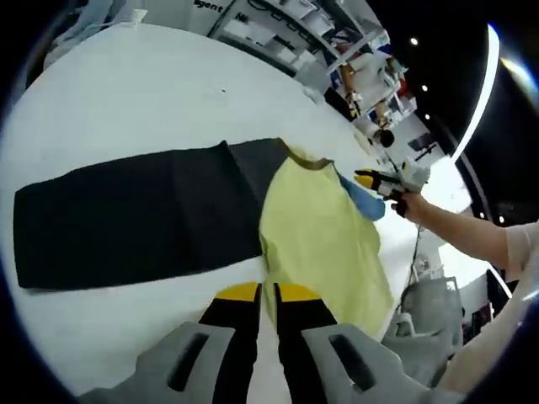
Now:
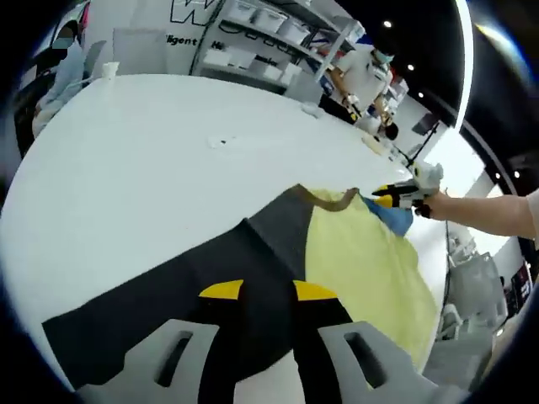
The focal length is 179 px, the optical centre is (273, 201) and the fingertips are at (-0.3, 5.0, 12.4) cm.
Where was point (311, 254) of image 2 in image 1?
[274, 189]
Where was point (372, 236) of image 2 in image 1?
[338, 204]
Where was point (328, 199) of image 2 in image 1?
[303, 157]
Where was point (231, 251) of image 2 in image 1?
[206, 162]
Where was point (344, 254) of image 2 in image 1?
[305, 203]
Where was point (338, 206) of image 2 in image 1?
[311, 166]
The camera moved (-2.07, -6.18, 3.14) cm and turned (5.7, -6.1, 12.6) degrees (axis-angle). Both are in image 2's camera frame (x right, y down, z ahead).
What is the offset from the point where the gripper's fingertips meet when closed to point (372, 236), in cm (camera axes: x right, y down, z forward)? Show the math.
In image 1: (338, 204)
Lens distortion: too large to triangulate
Estimated depth ≈ 30.0 cm
Right of the camera ≈ 19.1 cm
Down from the camera ≈ 6.6 cm
Offset = (right, down, depth) − fingertips = (19.1, 6.6, 30.0) − (-0.3, 5.0, 12.4) = (19.4, 1.6, 17.6) cm
Between the fingers? no
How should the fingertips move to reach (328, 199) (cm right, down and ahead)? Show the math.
In image 1: (303, 157)
Lens distortion: small
Corrected for the turn = (303, 157) rotated by (-5.7, 6.1, -12.6) degrees = (314, 167)
Shift in y = 167 − 199 = -32 px
Pixels from centre = 167 − 201 = -34 px
Depth = (focal length × move down − pixels from centre × move ahead) ÷ shift = (179 × (-6.18) − (-34) × 3.14) ÷ (-32) = (-1106.22 − (-106.76)) ÷ (-32) = -999.46 ÷ (-32) = 31.2 cm
Right of the camera ≈ 10.1 cm
Down from the camera ≈ -0.5 cm
Offset = (right, down, depth) − fingertips = (10.1, -0.5, 31.2) − (-0.3, 5.0, 12.4) = (10.4, -5.5, 18.8) cm
Between the fingers? no
